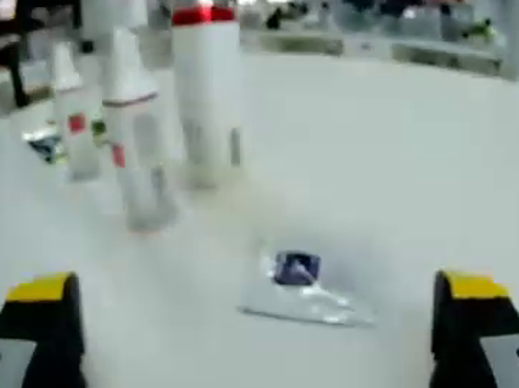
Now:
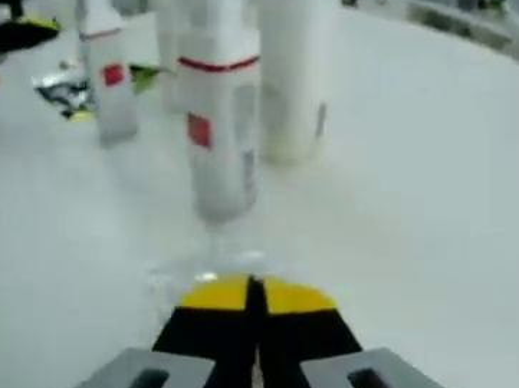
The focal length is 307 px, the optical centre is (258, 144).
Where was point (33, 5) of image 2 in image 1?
[32, 69]
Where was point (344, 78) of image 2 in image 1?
[295, 117]
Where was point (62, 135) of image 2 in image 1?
[41, 175]
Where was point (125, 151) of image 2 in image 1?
[89, 185]
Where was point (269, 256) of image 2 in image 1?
[184, 258]
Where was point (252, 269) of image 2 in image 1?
[165, 269]
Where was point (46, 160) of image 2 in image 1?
[28, 194]
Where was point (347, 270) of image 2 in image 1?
[249, 272]
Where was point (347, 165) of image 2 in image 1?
[273, 188]
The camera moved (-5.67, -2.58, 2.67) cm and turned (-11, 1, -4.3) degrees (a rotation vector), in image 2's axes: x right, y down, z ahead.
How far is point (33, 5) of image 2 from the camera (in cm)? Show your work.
Match in image 1: (32, 69)
Lens distortion: too large to triangulate
Depth: about 153.1 cm
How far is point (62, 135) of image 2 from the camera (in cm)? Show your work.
Match in image 1: (41, 175)
Lens distortion: too large to triangulate
Depth: about 23.1 cm
